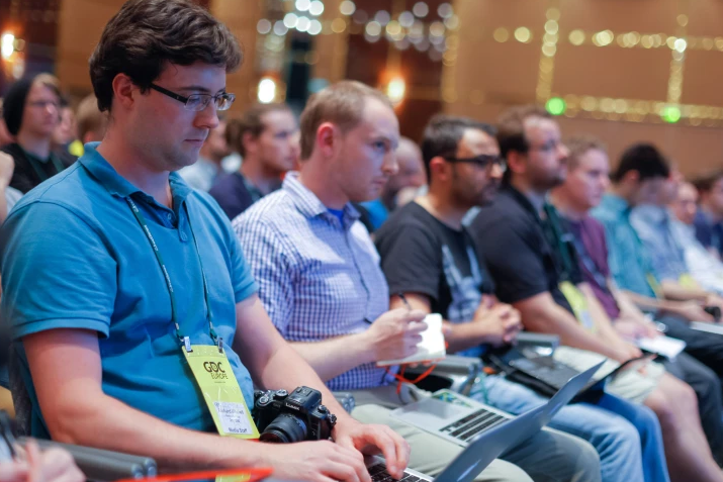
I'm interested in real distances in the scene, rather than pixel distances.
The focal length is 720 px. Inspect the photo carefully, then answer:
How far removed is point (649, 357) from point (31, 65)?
506 cm

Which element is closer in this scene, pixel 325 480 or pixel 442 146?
pixel 325 480

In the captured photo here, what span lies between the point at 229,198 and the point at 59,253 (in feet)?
8.05

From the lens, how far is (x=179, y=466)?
1.16 meters

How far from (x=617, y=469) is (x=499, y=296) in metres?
0.90

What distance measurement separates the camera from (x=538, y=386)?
2.36 m

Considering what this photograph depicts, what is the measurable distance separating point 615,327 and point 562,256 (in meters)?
0.48

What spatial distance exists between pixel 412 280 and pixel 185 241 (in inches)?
42.7

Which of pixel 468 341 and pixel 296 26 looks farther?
pixel 296 26

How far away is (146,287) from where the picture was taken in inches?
51.3

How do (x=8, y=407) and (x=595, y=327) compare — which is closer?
(x=8, y=407)

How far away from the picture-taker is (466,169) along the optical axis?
2.77m

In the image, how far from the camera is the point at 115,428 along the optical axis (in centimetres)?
115

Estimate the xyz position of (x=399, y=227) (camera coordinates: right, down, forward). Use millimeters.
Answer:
(135, -46, 2525)

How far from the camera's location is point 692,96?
27.7 ft

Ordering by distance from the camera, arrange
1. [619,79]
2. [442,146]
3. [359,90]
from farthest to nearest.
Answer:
1. [619,79]
2. [442,146]
3. [359,90]

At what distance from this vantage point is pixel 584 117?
343 inches

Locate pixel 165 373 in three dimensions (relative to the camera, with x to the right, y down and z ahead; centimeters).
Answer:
(-36, 24, 131)

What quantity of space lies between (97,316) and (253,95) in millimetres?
8499

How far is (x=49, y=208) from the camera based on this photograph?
48.7 inches

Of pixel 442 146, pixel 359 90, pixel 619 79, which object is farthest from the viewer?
pixel 619 79

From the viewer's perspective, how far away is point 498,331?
240cm

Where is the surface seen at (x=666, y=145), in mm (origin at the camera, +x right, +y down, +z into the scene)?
(3623, -1139, 8556)
